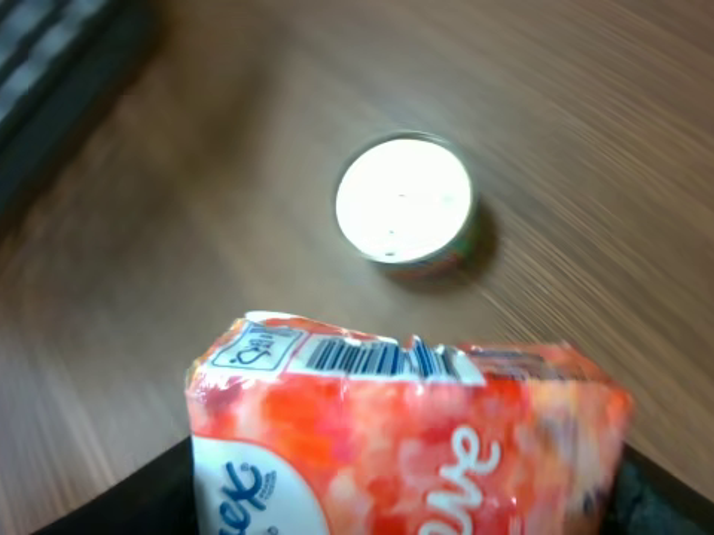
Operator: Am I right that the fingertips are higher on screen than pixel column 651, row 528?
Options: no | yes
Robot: yes
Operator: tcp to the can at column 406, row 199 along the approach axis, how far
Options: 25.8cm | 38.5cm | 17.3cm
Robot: 17.3cm
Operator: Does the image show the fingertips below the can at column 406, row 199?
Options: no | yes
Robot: yes
